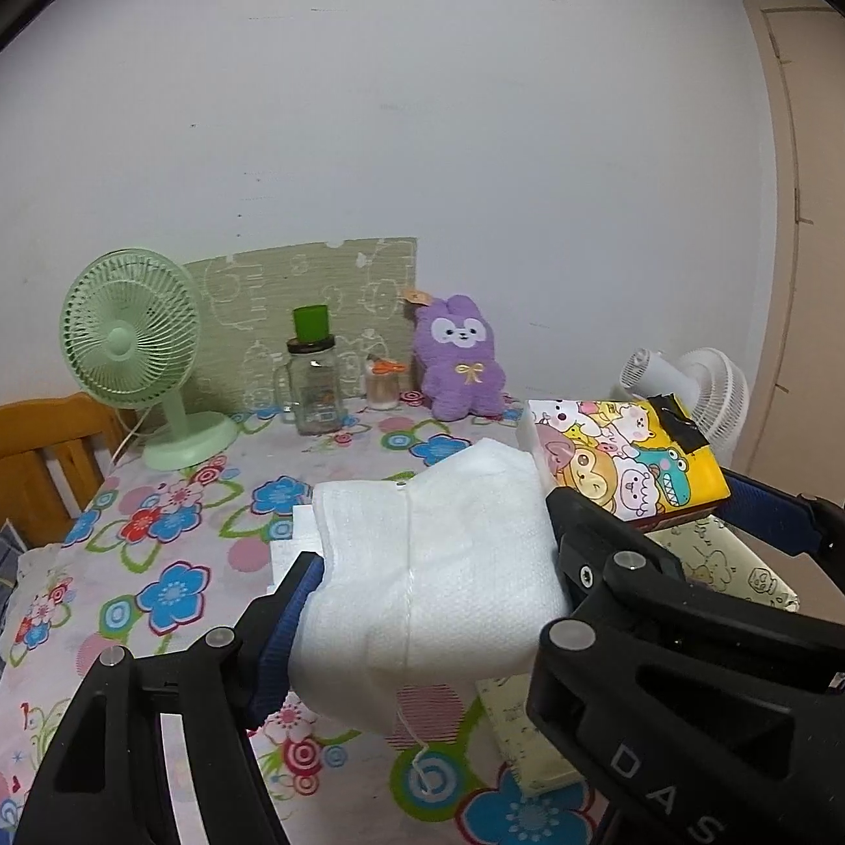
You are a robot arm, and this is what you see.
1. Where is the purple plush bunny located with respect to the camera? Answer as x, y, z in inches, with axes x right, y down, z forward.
(1.6, -4.4, 23.6)
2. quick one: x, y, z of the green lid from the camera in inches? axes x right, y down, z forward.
(-7.0, -7.2, 20.1)
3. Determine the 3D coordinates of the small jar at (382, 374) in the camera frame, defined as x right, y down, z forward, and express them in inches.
(-3.4, -4.8, 23.3)
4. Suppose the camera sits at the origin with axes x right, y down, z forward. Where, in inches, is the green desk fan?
(-14.4, -6.1, 13.7)
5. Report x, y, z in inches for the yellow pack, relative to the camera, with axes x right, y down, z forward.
(2.7, 0.1, 4.9)
